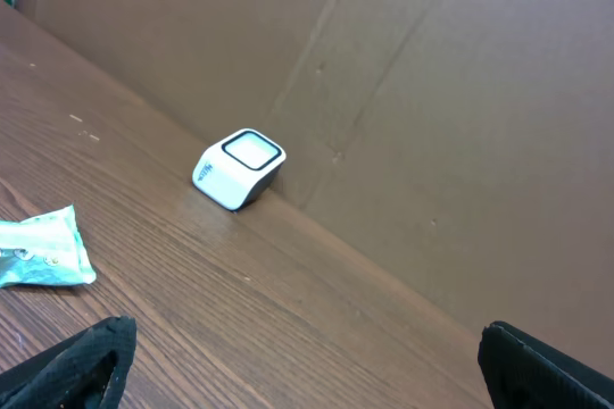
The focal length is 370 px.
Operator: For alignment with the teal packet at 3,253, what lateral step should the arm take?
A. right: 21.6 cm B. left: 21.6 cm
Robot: B.
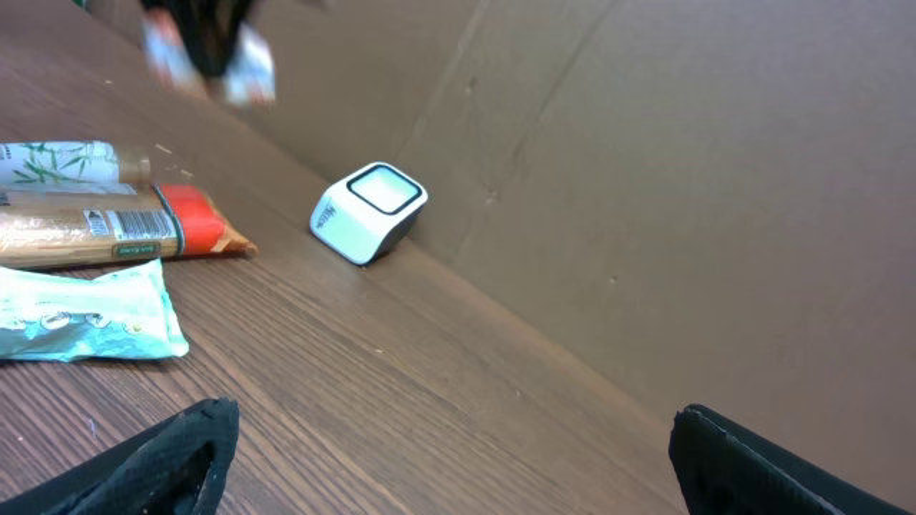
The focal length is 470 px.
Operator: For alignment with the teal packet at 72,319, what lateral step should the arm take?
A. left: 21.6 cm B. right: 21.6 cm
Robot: A.
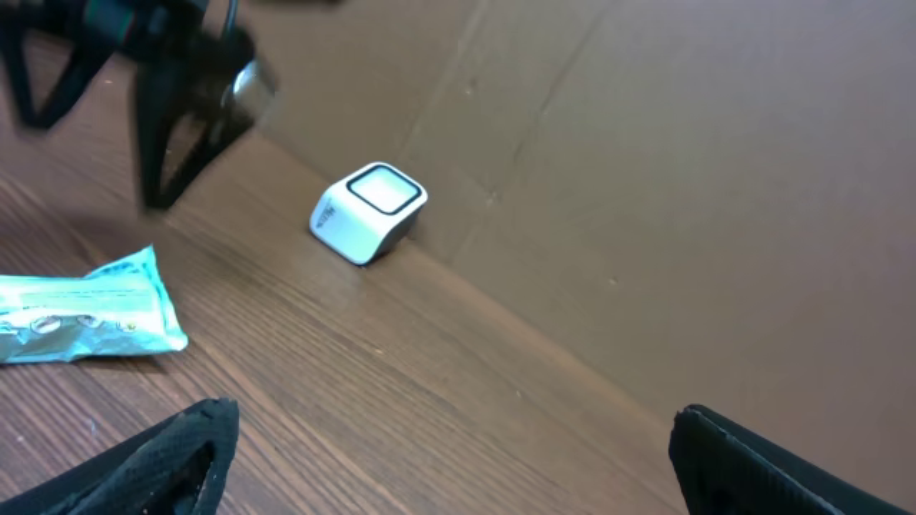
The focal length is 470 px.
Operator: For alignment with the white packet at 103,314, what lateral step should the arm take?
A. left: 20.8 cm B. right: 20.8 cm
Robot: A.
